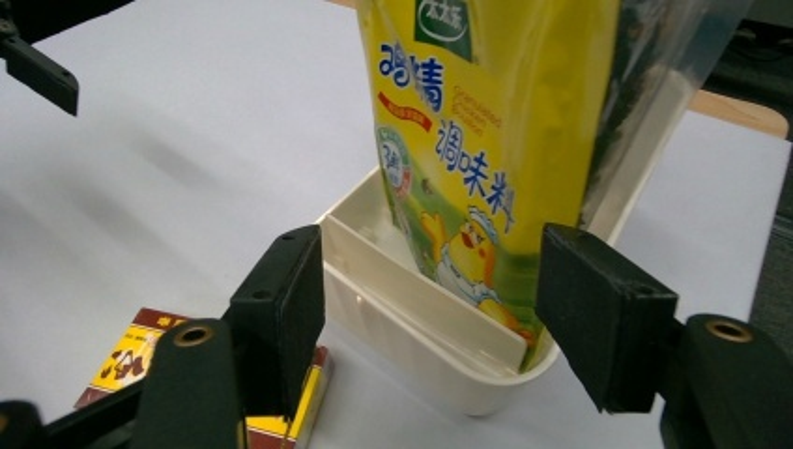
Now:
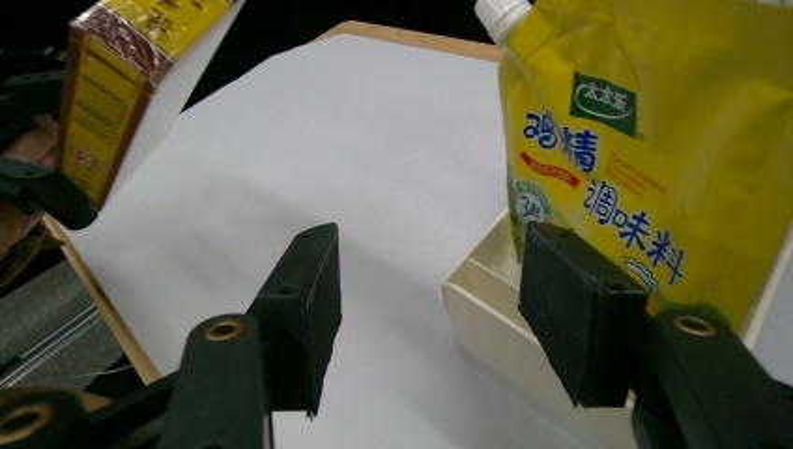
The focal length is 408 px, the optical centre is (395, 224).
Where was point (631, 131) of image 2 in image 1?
[467, 55]
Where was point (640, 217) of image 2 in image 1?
[479, 159]
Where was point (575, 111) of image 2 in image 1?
[419, 35]
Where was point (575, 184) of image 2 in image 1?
[427, 127]
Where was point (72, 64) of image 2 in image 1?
moved
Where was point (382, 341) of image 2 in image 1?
hidden
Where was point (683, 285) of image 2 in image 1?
[515, 232]
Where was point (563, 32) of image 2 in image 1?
out of view
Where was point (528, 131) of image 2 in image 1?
[383, 67]
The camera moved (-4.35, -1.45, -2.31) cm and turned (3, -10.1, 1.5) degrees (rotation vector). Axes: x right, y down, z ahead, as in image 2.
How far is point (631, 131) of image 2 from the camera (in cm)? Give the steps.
Match in image 1: (467, 55)
Lens distortion: small
Without the rotation = (467, 55) rotated by (-3, 10.1, -1.5) degrees = (538, 69)
Disparity in x = 538 − 631 = -93 px
Pixels from centre = 538 − 395 = 143 px
Depth = (focal length × move right − pixels from centre × move ahead) ÷ disparity = (408 × (-4.35) − 143 × (-2.31)) ÷ (-93) = (-1774.8 − (-330.33)) ÷ (-93) = -1444.47 ÷ (-93) = 15.5 cm
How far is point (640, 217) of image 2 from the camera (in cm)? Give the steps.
Match in image 1: (479, 159)
Lens distortion: small
Without the rotation = (479, 159) rotated by (-3, 10.1, -1.5) degrees = (555, 175)
Disparity in x = 555 − 640 = -85 px
Pixels from centre = 555 − 395 = 160 px
Depth = (focal length × move right − pixels from centre × move ahead) ÷ disparity = (408 × (-4.35) − 160 × (-2.31)) ÷ (-85) = (-1774.8 − (-369.6)) ÷ (-85) = -1405.2 ÷ (-85) = 16.5 cm
